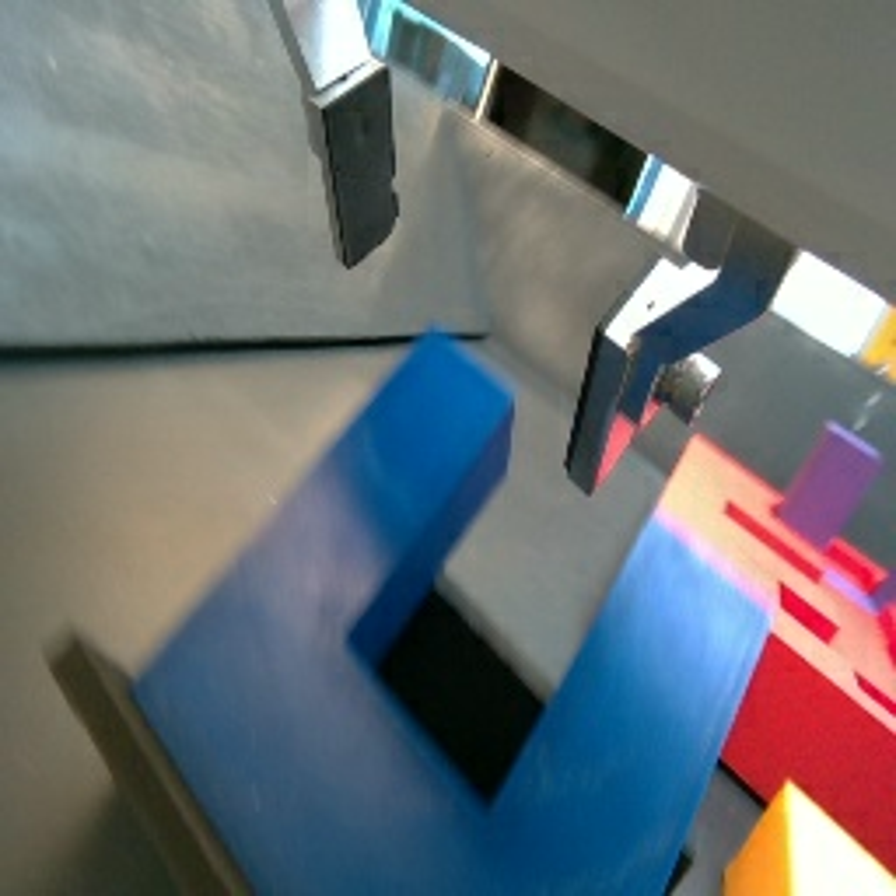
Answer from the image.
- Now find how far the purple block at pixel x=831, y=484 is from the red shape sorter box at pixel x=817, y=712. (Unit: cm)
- Roughly 17.1 cm.
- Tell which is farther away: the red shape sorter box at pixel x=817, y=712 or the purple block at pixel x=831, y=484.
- I'd go with the purple block.
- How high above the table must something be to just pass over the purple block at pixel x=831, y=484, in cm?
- It reaches 10.5 cm.
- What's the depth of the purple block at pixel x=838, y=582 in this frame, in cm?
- Roughly 35.5 cm.
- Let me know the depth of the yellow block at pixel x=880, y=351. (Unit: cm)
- Estimated at 49.1 cm.
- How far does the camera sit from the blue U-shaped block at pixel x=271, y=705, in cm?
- The blue U-shaped block at pixel x=271, y=705 sits about 11.1 cm away.
